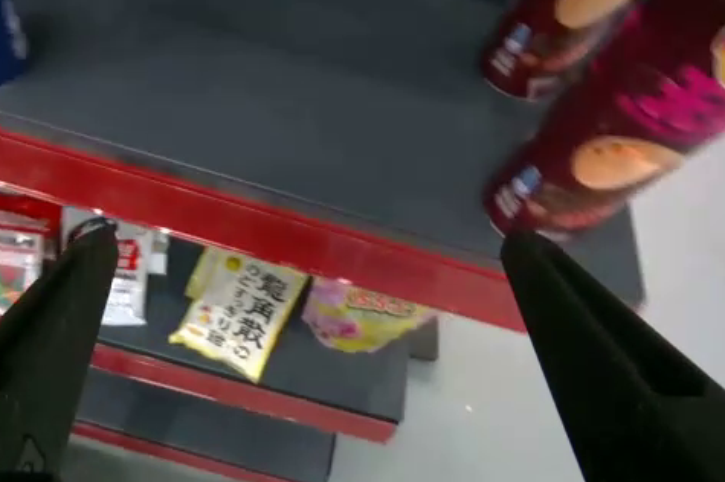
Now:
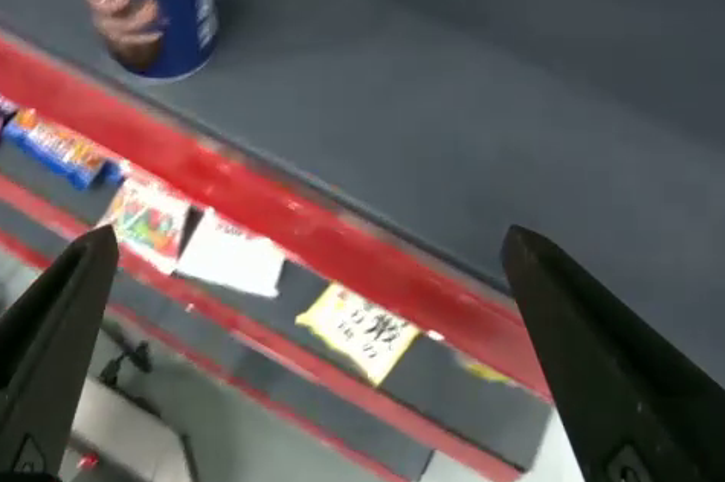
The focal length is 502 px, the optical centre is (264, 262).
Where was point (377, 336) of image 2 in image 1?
[245, 337]
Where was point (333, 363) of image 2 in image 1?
[212, 373]
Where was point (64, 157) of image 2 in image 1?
out of view
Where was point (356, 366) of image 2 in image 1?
[233, 370]
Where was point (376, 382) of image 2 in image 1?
[255, 379]
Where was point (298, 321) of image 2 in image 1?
[171, 340]
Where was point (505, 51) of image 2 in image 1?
[265, 46]
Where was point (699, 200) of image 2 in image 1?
[415, 126]
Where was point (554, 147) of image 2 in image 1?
[312, 104]
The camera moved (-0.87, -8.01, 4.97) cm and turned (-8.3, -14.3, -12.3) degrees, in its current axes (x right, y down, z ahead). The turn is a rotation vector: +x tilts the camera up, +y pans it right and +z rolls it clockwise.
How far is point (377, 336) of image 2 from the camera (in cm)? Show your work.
In image 1: (245, 337)
Lens distortion: small
Without the rotation = (245, 337) rotated by (8.3, 14.3, 12.3) degrees = (363, 272)
Parallax in y = 272 − 336 = -64 px
Pixels from centre = 272 − 262 = 10 px
Depth = (focal length × move down − pixels from centre × move ahead) ÷ parallax = (502 × (-8.01) − 10 × 4.97) ÷ (-64) = (-4021.02 − 49.7) ÷ (-64) = -4070.72 ÷ (-64) = 63.6 cm
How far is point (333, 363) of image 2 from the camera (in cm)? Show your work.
In image 1: (212, 373)
Lens distortion: small
Without the rotation = (212, 373) rotated by (8.3, 14.3, 12.3) degrees = (323, 299)
Parallax in y = 299 − 363 = -64 px
Pixels from centre = 299 − 262 = 37 px
Depth = (focal length × move down − pixels from centre × move ahead) ÷ parallax = (502 × (-8.01) − 37 × 4.97) ÷ (-64) = (-4021.02 − 183.89) ÷ (-64) = -4204.91 ÷ (-64) = 65.7 cm
